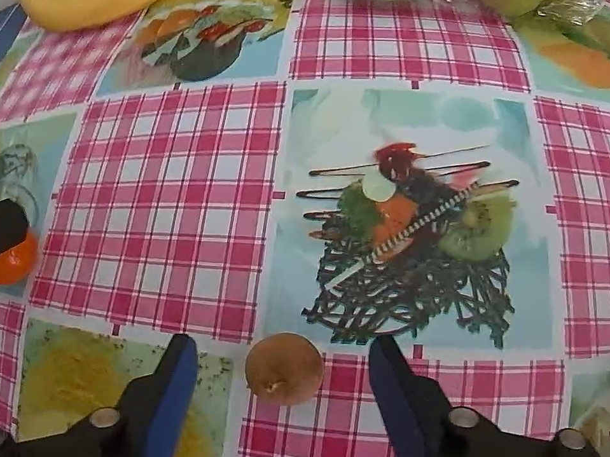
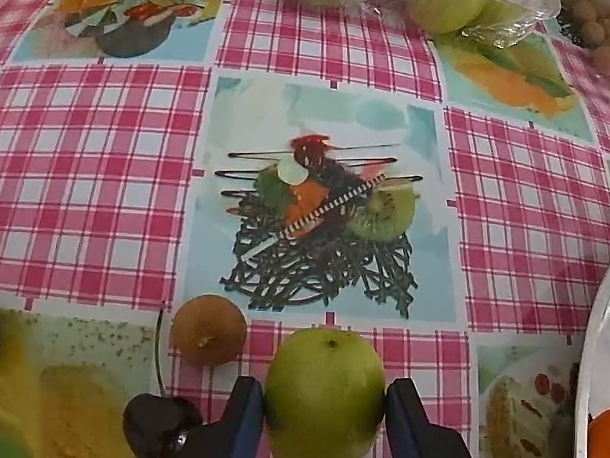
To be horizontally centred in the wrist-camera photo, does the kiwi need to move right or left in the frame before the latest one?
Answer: Left
